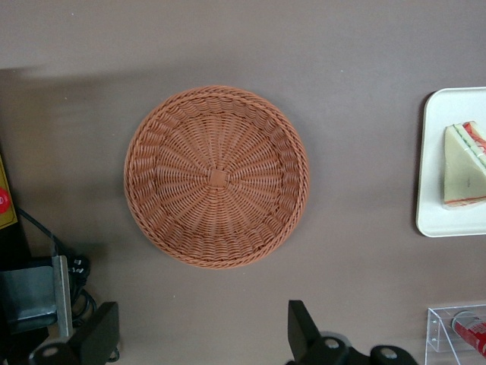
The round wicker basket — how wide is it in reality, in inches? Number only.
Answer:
11.3
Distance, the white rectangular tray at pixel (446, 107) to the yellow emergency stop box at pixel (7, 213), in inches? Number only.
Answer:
29.9
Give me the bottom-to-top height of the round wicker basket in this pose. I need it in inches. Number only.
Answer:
2.3
